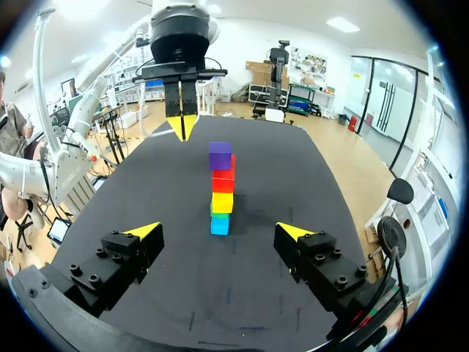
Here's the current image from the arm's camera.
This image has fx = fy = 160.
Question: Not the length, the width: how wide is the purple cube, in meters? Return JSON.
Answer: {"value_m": 0.029}

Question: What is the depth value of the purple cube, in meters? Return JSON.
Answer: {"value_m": 0.206}

